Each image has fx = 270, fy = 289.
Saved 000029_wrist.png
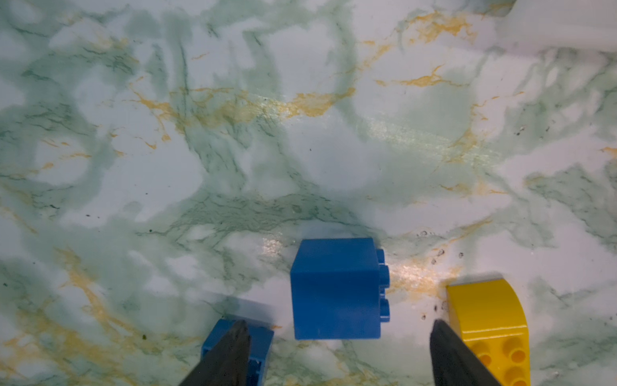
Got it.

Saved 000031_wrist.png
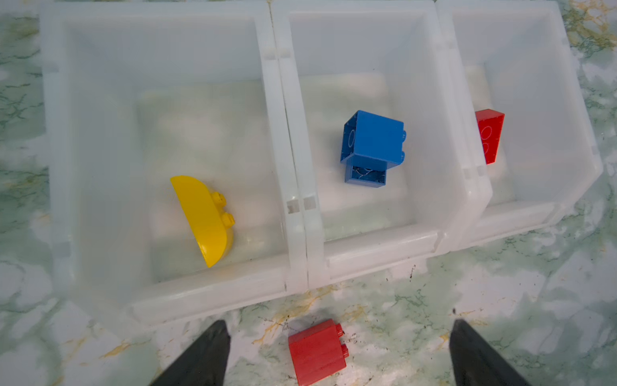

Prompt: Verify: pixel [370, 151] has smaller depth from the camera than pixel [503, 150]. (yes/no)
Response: Yes.

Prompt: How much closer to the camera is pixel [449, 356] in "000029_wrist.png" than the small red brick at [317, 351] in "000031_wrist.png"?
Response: 139 mm.

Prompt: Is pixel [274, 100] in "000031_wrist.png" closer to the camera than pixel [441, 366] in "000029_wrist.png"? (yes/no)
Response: No.

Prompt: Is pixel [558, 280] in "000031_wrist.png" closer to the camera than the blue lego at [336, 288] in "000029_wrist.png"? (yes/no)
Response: No.

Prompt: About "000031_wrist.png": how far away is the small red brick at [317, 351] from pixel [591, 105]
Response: 406 mm.

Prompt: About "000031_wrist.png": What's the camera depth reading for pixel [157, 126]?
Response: 231 mm.

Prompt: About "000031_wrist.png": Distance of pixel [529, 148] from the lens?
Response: 234 mm.

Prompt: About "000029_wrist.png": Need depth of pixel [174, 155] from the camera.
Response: 150 mm.

